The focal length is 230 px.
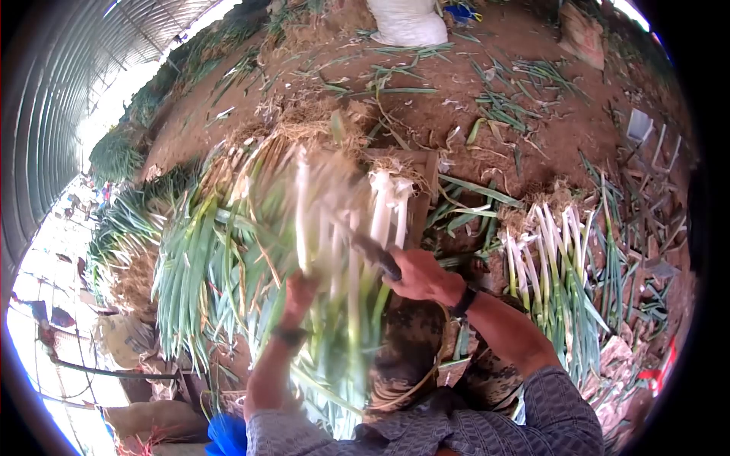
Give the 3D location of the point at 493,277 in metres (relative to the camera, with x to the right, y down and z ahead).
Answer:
(0.539, 0.220, 0.735)

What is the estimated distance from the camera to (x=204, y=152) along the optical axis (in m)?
1.70

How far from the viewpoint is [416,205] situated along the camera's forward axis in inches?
23.76

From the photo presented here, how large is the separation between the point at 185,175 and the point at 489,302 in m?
2.29

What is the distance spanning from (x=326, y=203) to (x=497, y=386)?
0.60 metres

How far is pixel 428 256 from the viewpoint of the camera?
1.338 ft

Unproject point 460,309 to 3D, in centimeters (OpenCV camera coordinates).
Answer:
(18.5, 15.0, 33.6)

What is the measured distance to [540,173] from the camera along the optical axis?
2.634 ft

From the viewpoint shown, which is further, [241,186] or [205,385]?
[205,385]

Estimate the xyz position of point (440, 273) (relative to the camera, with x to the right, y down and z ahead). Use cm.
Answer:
(15.9, 9.5, 38.0)

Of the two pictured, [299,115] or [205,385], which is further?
[205,385]

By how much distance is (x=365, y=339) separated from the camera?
0.51 meters

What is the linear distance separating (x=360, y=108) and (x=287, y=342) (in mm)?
749

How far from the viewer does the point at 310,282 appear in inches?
18.83

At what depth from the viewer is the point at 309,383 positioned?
1.586 feet

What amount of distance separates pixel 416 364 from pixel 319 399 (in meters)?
0.32

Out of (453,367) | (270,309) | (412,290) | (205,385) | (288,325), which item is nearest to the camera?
(412,290)

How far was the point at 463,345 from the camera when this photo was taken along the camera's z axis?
69.4cm

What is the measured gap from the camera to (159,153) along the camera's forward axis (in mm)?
2166

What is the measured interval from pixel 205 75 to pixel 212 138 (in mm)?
2007

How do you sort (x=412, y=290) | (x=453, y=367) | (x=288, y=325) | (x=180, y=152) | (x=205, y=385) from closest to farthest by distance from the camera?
1. (x=412, y=290)
2. (x=288, y=325)
3. (x=453, y=367)
4. (x=205, y=385)
5. (x=180, y=152)

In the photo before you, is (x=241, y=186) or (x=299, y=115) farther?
(x=299, y=115)

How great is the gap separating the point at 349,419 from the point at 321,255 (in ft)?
1.70
